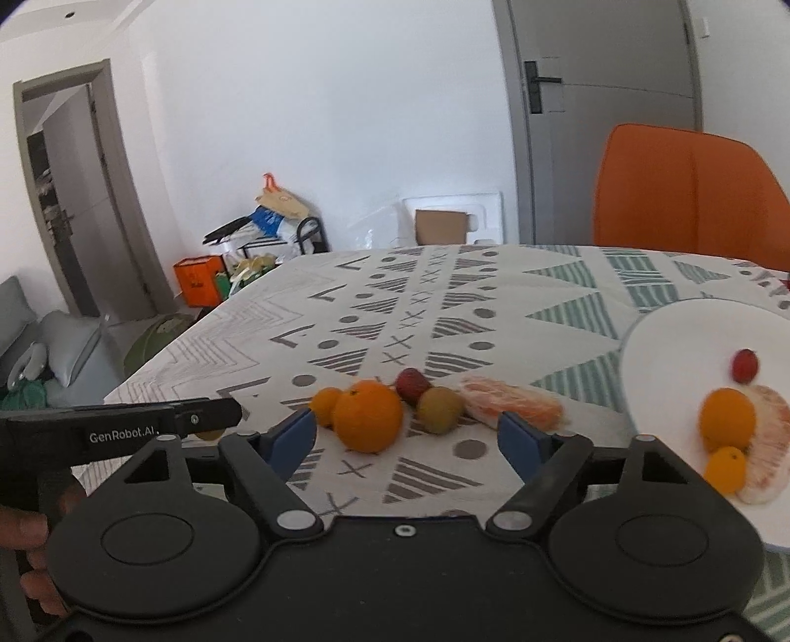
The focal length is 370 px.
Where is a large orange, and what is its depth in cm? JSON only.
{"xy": [368, 416], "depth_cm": 19.3}
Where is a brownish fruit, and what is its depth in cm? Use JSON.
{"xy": [438, 409], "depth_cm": 20.2}
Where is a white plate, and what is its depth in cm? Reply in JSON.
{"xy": [672, 341], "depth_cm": 19.8}
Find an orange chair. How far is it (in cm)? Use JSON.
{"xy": [691, 198], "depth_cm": 50.6}
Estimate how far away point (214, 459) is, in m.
0.08
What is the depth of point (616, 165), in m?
0.51
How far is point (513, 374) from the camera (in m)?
0.24
